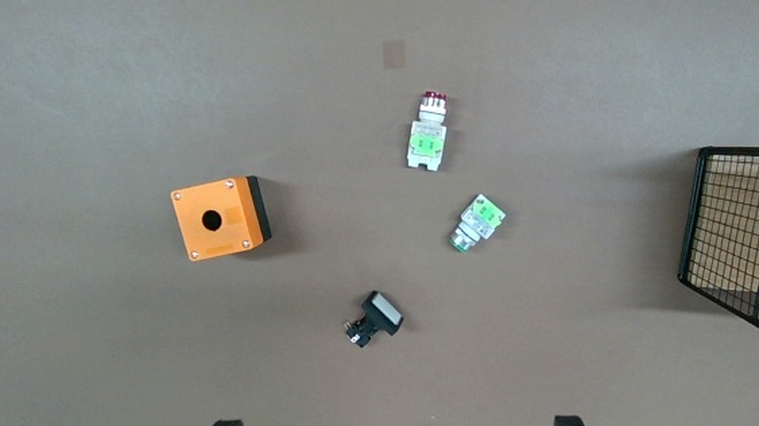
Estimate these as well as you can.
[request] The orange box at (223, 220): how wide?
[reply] 8.7 cm
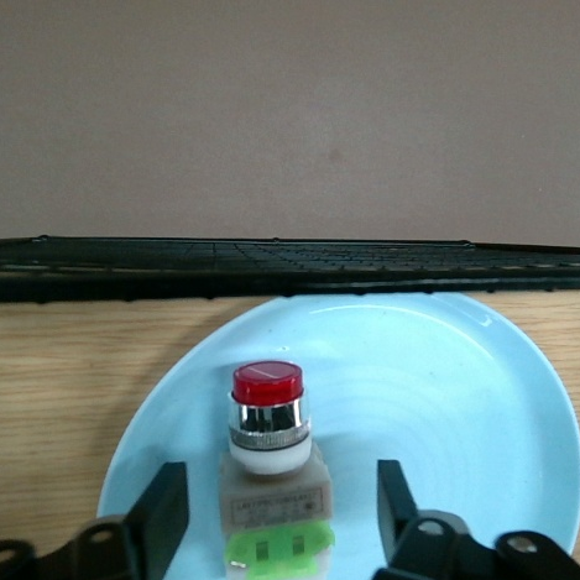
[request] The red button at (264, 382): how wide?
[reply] 2.3 cm
